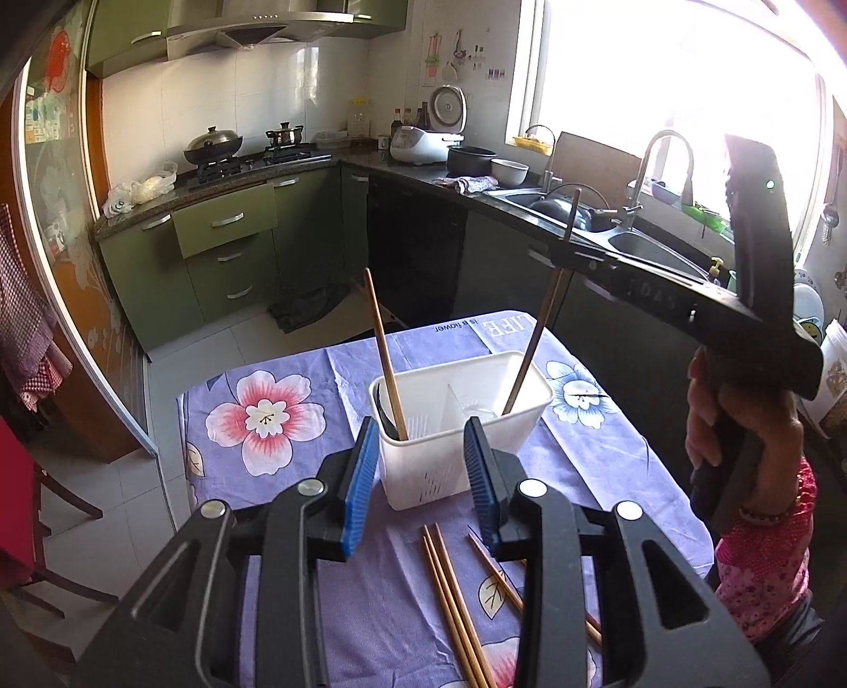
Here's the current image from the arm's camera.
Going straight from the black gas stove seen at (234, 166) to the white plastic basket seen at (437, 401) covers one hundred sixty-eight centimetres.
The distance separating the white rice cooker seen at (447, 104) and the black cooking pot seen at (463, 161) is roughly forty-six centimetres.
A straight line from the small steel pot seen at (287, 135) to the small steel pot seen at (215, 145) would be forty-two centimetres long.
